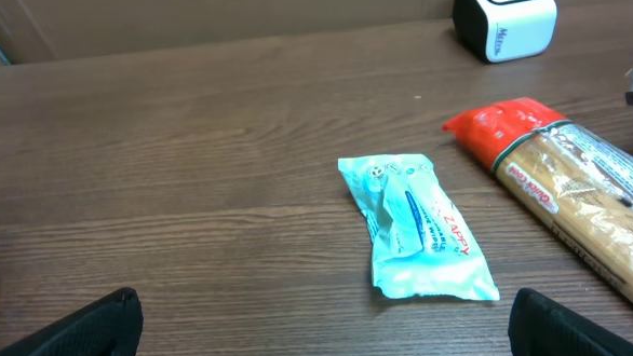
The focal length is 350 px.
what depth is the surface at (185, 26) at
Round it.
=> 60cm, roughly.
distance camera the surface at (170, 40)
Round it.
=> It's 62cm away.
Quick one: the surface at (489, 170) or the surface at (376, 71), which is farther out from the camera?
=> Looks like the surface at (376, 71).
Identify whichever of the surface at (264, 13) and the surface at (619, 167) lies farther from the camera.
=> The surface at (264, 13) is the farther one.
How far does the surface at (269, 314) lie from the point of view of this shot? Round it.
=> I'd estimate 24cm.
